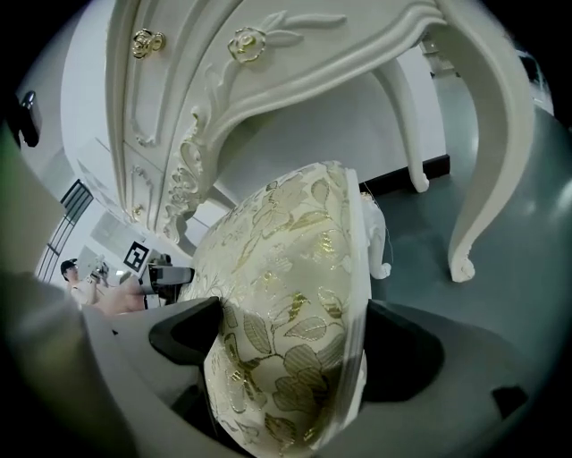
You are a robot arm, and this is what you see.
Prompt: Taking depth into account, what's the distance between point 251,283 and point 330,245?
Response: 2.6 in

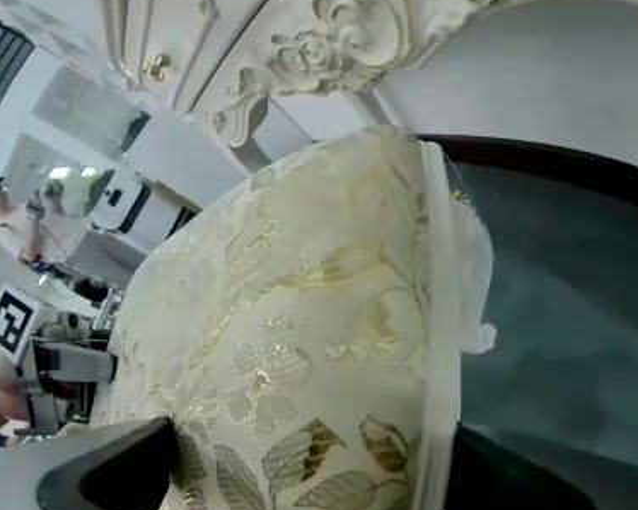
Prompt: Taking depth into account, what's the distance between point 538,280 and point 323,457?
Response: 20.7 in

